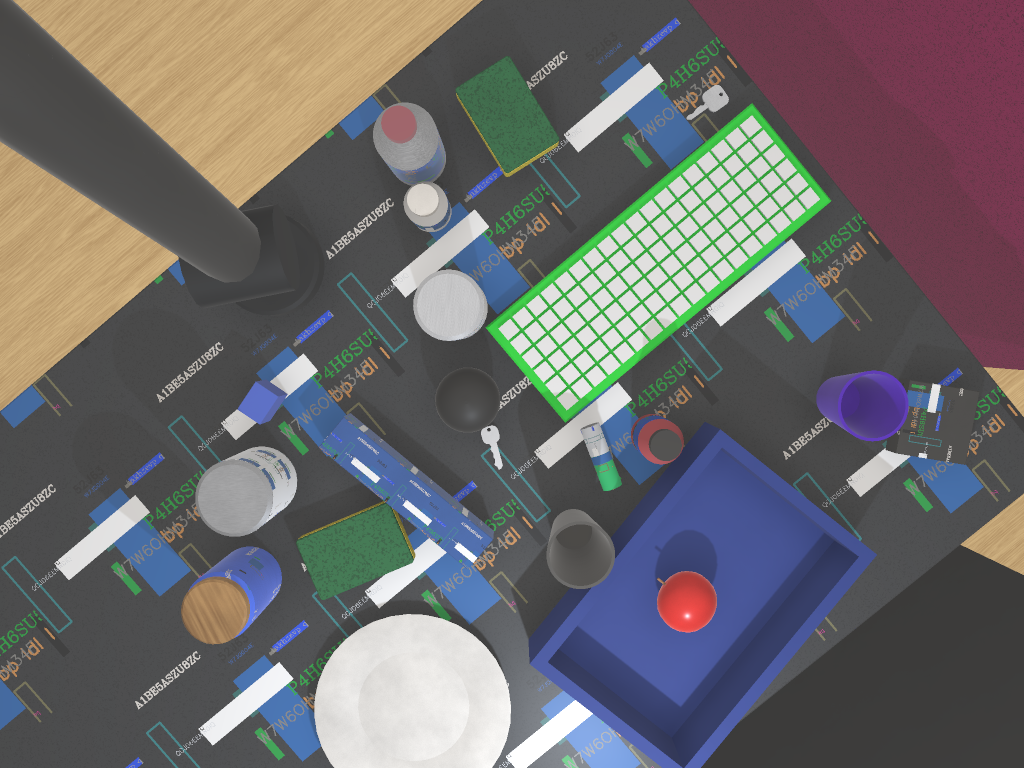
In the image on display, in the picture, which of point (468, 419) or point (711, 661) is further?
point (711, 661)

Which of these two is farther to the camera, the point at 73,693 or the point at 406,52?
the point at 406,52

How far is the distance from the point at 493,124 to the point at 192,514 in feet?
1.70

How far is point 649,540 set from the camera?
39.59 inches

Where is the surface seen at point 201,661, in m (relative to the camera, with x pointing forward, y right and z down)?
(1.017, -0.334, 0.299)

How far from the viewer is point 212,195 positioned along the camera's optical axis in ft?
2.32

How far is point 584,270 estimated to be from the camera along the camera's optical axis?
975 mm

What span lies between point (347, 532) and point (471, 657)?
188mm

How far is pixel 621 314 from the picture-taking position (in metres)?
0.98

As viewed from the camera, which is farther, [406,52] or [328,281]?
[406,52]

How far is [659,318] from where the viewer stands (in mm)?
978

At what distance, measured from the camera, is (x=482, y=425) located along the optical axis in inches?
37.47

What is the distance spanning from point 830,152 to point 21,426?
1.09 m

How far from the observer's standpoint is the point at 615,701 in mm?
987

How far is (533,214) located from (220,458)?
420 millimetres

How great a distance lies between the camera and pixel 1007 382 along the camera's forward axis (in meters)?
1.78

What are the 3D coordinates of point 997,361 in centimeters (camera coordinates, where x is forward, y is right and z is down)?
(135.4, 69.6, -3.2)
